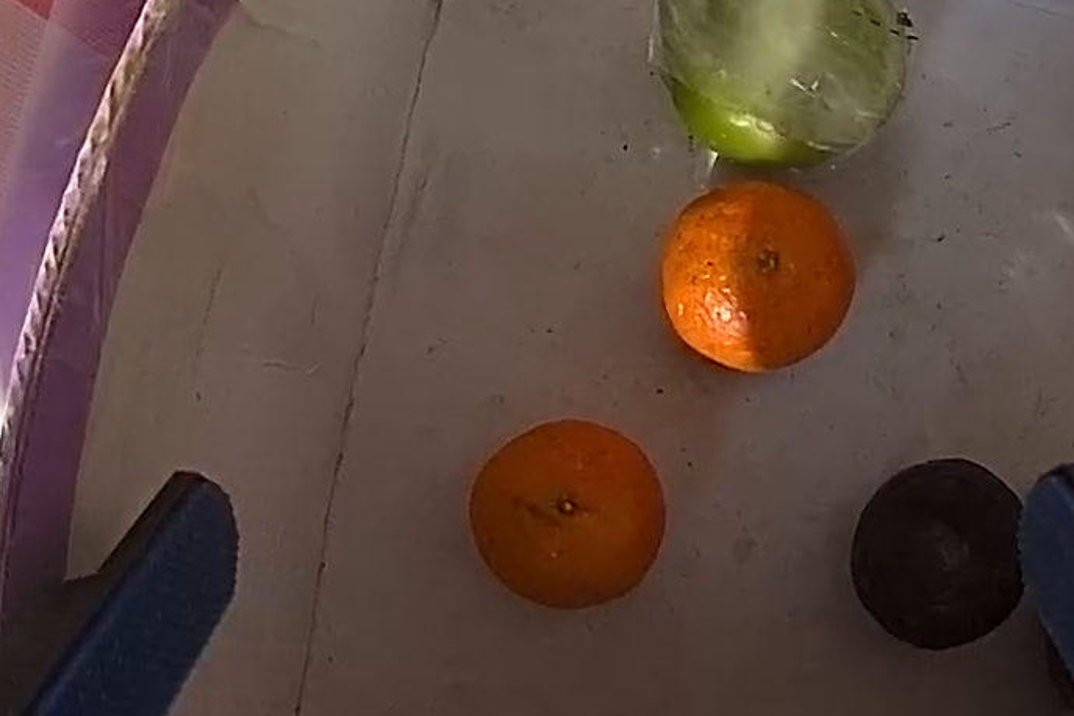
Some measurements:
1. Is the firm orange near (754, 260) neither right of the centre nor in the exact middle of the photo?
no
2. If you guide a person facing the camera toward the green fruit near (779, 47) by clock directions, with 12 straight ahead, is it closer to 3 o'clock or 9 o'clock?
9 o'clock
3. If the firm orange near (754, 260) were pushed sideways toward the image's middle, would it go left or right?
left
